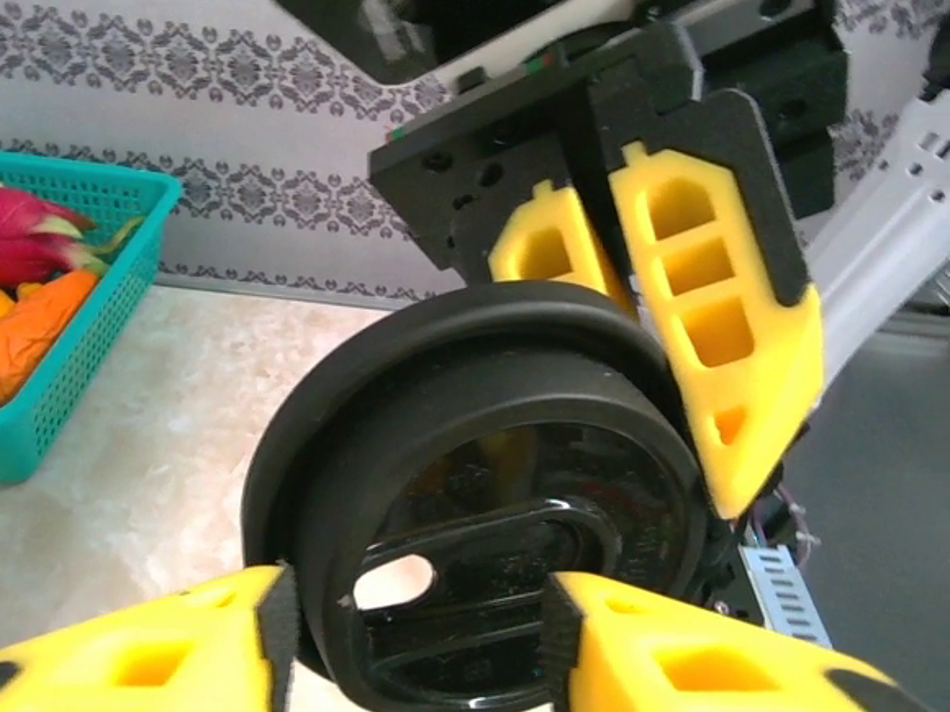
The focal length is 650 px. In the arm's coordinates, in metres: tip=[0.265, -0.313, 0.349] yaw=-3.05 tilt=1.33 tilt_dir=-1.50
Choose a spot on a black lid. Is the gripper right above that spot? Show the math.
Black lid: at (493, 508)
Going straight down, the gripper lands at: (402, 693)
Error right in the image ≈ 0.012 m
Error up in the image ≈ 0.018 m
Image right, in the arm's axes = (cos(yaw), sin(yaw)) = (cos(-3.05), sin(-3.05)) = (-0.996, -0.091)
Image up, in the arm's axes = (-sin(yaw), cos(yaw)) = (0.091, -0.996)
Move = error right × image right + error up × image up = 0.012 × (-0.996, -0.091) + 0.018 × (0.091, -0.996) = (-0.010, -0.019) m
Target = tip + move = (0.265, -0.313) + (-0.010, -0.019) = (0.255, -0.332) m
Length of the move = √((-0.010)² + (-0.019)²) = 0.021 m
Lined up (within 0.02 m)? 0.021 ≥ 0.02, so no
